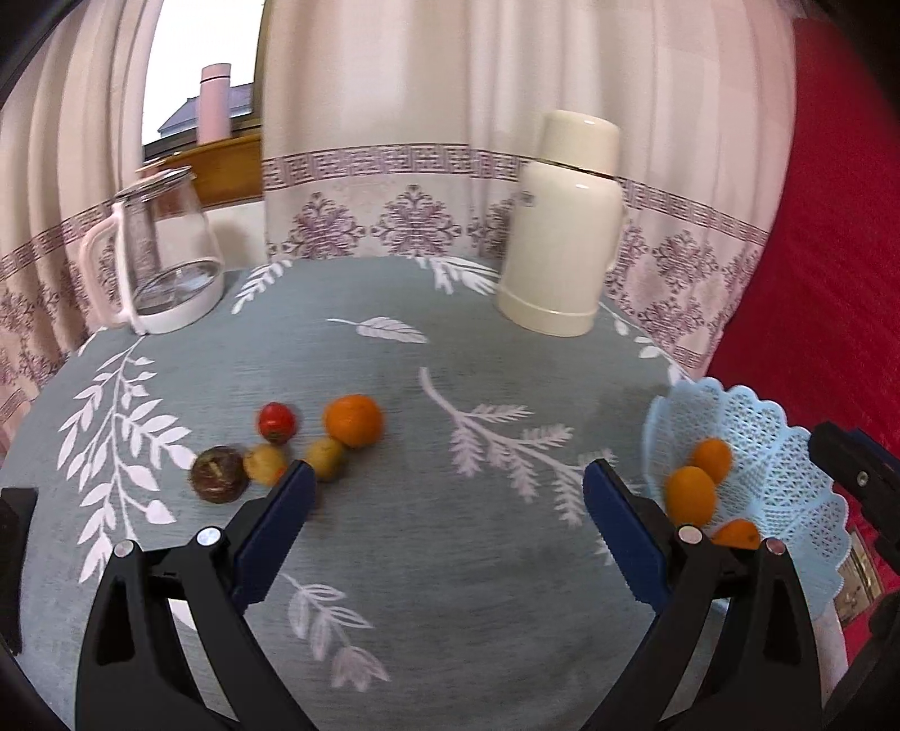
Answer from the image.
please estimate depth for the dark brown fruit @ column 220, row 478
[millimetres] approx. 171 mm
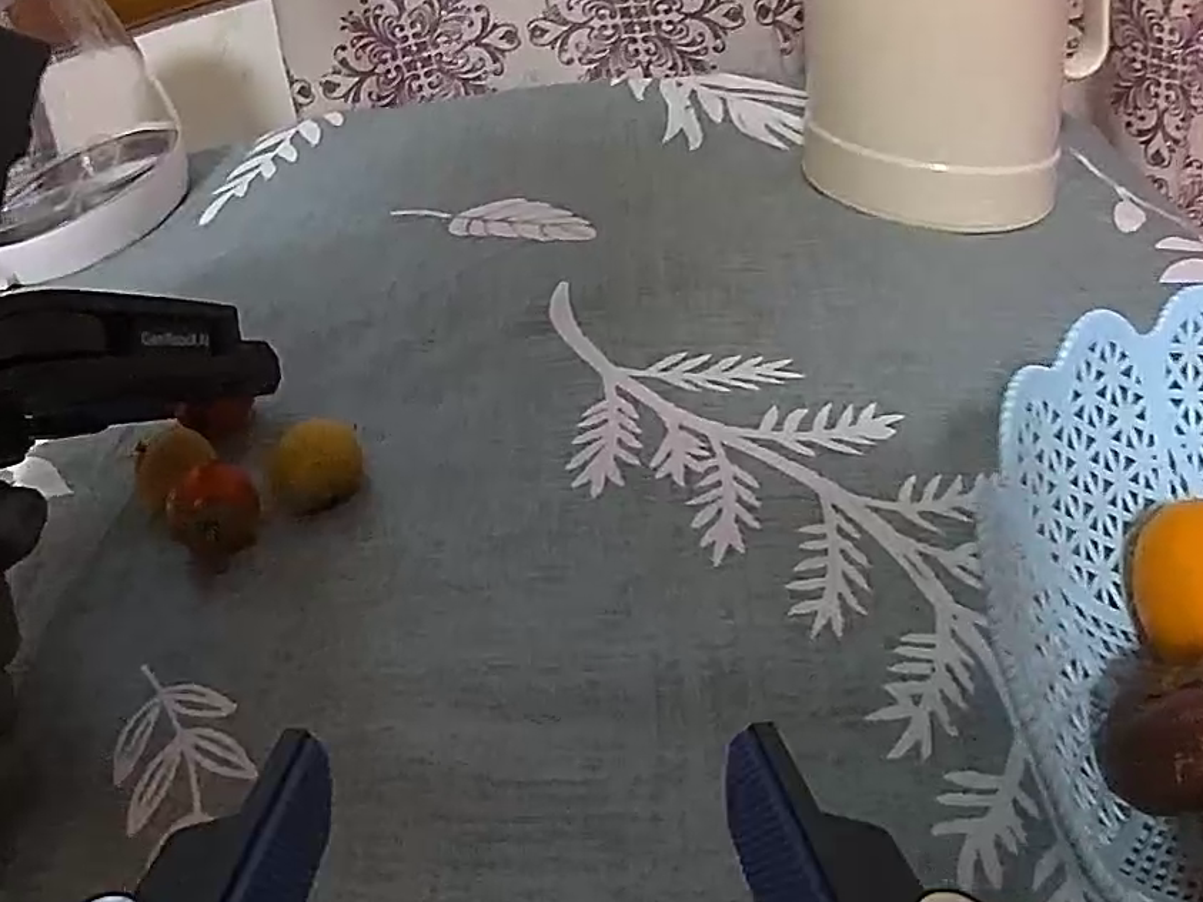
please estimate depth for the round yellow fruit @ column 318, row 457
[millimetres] approx. 244 mm
